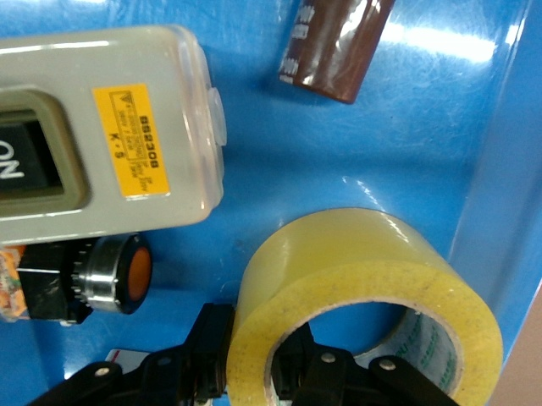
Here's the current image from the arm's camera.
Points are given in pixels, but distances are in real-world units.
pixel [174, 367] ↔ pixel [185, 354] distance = 0.8 centimeters
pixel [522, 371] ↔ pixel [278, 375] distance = 18.0 centimeters
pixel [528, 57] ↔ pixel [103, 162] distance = 15.9 centimeters
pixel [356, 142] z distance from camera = 14.3 centimeters
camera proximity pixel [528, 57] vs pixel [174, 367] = pixel [174, 367]
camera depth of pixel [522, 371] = 20.1 centimeters
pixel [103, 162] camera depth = 9.2 centimeters
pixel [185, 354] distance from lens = 10.6 centimeters
